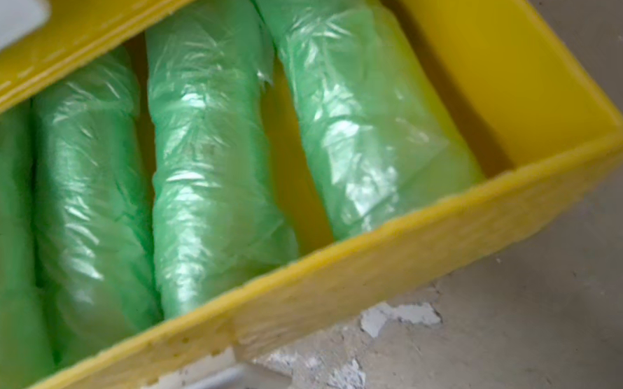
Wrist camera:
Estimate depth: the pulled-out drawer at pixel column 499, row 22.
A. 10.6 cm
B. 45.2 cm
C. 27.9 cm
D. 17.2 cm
A
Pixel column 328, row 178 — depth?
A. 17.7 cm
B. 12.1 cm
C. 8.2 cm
B
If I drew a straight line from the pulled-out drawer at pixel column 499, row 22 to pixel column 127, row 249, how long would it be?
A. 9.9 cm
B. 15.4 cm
A
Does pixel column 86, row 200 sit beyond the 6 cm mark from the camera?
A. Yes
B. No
A
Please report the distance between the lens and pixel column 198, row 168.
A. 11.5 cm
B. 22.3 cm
A
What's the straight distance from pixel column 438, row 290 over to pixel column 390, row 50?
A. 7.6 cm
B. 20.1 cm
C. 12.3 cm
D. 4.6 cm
C
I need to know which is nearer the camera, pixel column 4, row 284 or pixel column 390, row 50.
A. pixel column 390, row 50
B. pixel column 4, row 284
B
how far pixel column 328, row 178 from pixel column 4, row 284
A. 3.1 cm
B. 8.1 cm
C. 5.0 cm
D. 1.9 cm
B
